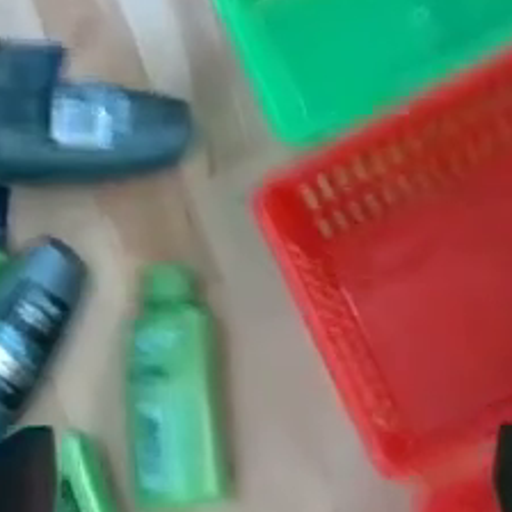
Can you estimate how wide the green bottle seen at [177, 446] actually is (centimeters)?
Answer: About 3.5 centimeters.
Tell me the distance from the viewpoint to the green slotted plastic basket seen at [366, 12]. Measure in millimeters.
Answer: About 324 millimeters.
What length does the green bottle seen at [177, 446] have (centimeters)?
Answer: About 9.8 centimeters.
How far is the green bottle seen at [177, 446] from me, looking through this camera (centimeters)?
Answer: About 28.6 centimeters.
